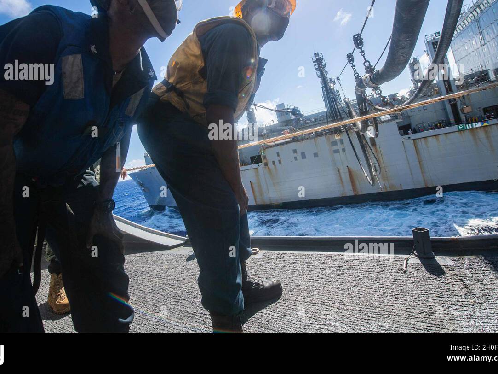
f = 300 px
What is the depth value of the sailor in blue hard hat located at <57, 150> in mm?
around 908mm
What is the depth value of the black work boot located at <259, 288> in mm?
around 1389mm
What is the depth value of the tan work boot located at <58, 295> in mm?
around 1564mm
